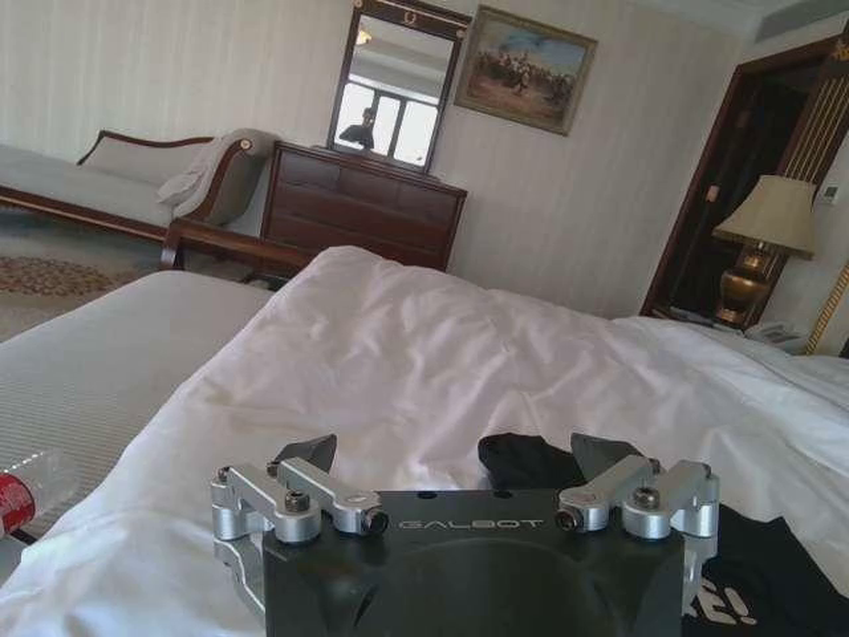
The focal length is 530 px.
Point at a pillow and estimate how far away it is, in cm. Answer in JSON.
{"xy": [181, 186], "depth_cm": 290.0}
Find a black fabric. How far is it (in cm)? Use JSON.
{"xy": [764, 587], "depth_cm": 54.0}
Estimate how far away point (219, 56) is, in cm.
325.4
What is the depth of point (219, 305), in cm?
142.8
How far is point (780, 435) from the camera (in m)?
1.061
